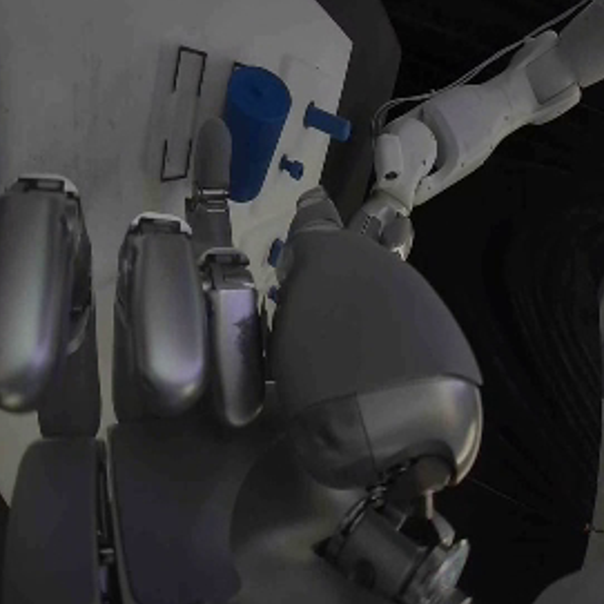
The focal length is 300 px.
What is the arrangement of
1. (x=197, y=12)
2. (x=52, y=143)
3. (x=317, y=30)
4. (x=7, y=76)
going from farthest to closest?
(x=317, y=30)
(x=197, y=12)
(x=52, y=143)
(x=7, y=76)

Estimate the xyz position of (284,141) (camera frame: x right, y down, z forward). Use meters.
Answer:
(-0.014, -0.108, 0.236)

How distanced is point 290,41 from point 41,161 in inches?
7.38

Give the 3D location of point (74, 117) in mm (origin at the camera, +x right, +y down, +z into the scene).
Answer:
(-92, -55, 87)

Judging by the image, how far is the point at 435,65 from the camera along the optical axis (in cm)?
114.0

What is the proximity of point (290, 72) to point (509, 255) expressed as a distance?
1.037 metres

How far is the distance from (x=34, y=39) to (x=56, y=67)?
13 mm

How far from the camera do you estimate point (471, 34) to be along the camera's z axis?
103.2cm

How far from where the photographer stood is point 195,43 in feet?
0.401

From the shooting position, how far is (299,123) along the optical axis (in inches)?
9.87

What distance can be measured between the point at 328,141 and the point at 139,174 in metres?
0.264

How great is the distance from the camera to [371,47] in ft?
1.211

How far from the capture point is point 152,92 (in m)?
0.115

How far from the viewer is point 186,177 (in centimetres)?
16.0

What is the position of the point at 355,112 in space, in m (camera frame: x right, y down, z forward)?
(0.086, -0.221, 0.405)

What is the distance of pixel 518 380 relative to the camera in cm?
90.3

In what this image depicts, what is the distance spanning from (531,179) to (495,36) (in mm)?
573

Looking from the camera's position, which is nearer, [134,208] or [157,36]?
[157,36]

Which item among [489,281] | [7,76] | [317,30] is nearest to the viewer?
[7,76]

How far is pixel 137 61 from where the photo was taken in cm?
10.0

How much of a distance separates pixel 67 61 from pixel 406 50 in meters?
1.511

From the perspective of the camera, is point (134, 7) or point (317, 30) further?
point (317, 30)

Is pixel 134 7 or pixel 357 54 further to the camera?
pixel 357 54
